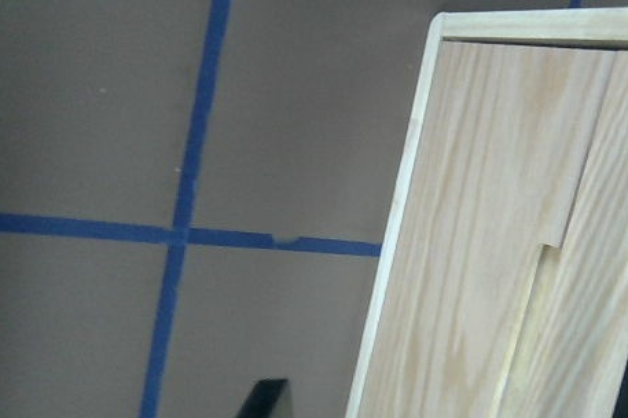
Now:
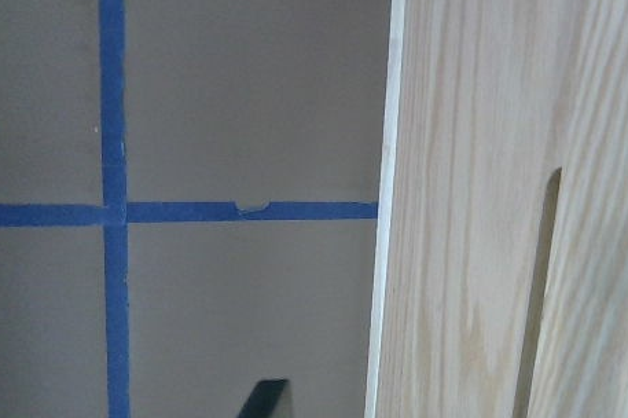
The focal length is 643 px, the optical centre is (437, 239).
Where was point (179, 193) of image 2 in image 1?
[230, 223]
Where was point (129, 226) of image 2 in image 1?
[188, 246]
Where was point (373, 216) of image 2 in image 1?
[376, 255]
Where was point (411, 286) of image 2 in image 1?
[405, 317]
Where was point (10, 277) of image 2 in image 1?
[90, 278]
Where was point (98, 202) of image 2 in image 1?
[167, 226]
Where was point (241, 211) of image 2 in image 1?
[275, 242]
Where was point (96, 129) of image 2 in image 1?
[177, 169]
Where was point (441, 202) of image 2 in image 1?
[441, 257]
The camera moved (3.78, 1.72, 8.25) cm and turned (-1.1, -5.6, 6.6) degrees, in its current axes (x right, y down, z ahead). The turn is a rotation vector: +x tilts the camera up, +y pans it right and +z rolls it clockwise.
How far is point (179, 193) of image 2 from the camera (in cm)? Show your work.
Same point in image 1: (230, 223)
Lens distortion: small
Corrected for the turn = (230, 223) rotated by (1.1, 5.6, -6.6) degrees = (296, 231)
Disparity in x = 296 − 179 = 117 px
Pixels from centre = 296 − 437 = -141 px
Depth = (focal length × move right − pixels from centre × move ahead) ÷ disparity = (643 × 3.78 − (-141) × 8.25) ÷ 117 = (2430.54 − (-1163.25)) ÷ 117 = 3593.79 ÷ 117 = 30.7 cm
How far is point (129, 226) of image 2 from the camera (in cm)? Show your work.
Same point in image 1: (188, 246)
Lens distortion: small
Corrected for the turn = (188, 246) rotated by (1.1, 5.6, -6.6) degrees = (259, 258)
Disparity in x = 259 − 129 = 130 px
Pixels from centre = 259 − 437 = -178 px
Depth = (focal length × move right − pixels from centre × move ahead) ÷ disparity = (643 × 3.78 − (-178) × 8.25) ÷ 130 = (2430.54 − (-1468.5)) ÷ 130 = 3899.04 ÷ 130 = 30.0 cm
